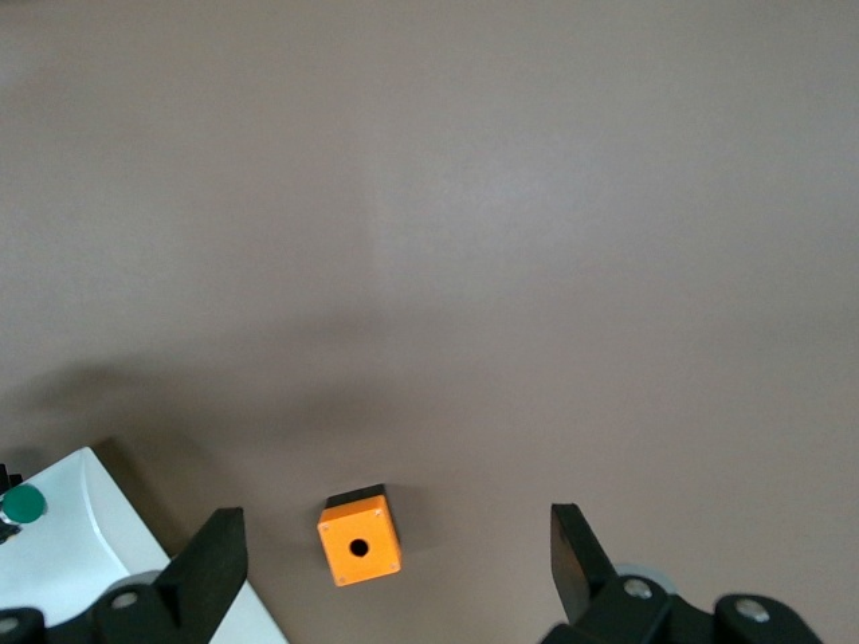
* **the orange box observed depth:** 22 inches
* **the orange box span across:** 3 inches
